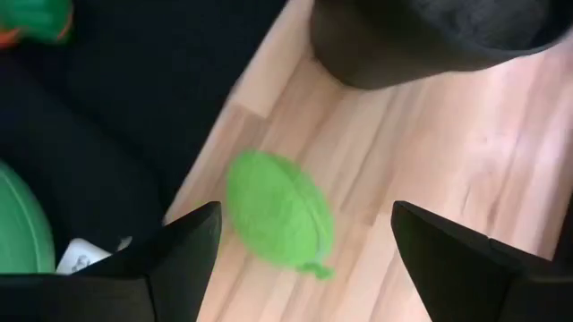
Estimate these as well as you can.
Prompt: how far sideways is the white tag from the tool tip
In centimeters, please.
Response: 10.8 to the left

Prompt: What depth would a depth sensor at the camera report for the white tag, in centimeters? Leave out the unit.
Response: 14.2

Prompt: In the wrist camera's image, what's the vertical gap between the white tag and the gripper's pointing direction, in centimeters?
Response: 3.6 down

